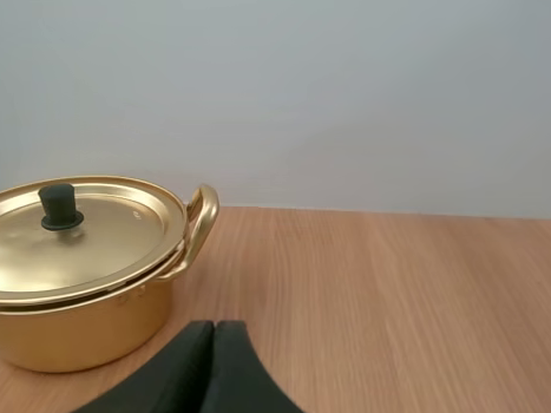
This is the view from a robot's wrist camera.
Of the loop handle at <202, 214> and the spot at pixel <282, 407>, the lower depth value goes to the spot at pixel <282, 407>.
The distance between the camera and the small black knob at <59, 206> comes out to 28.8 centimetres.
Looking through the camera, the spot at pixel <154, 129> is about 47.3 centimetres away.
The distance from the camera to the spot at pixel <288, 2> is 41.0 centimetres.
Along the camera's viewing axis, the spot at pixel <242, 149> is 47.8 centimetres out.
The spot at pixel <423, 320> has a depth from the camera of 33.7 centimetres.
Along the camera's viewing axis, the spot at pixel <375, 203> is 49.7 centimetres out.
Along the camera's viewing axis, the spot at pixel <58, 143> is 48.6 centimetres out.
